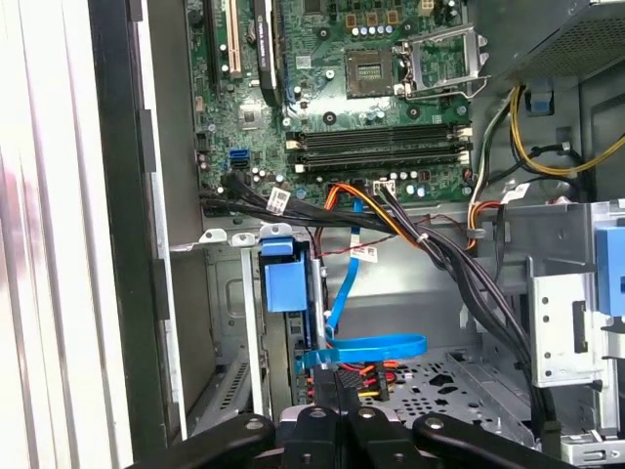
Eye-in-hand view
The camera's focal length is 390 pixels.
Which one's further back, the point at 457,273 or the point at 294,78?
the point at 294,78
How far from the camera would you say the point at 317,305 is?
approximately 22.2 centimeters
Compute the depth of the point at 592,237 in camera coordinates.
approximately 20.7 centimeters
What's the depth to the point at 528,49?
approximately 26.3 centimeters
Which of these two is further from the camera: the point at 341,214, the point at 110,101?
the point at 341,214
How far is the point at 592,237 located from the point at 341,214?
approximately 15.4 centimeters
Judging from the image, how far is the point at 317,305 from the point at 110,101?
approximately 15.1 centimeters
